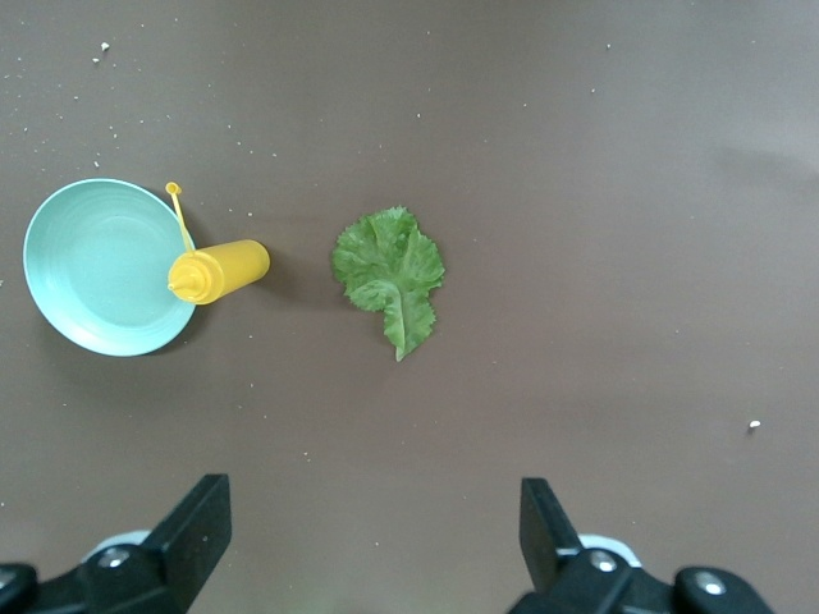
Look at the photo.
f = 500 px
Operator: Suppose the green lettuce leaf and the yellow squeeze bottle at (206, 274) switched positions. On which side of the green lettuce leaf would the yellow squeeze bottle at (206, 274) then be, right or left?
Robot: Right.
Operator: If the green lettuce leaf and the yellow squeeze bottle at (206, 274) traded places, would the green lettuce leaf end up to the left or right of the yellow squeeze bottle at (206, 274)?
Robot: Left.
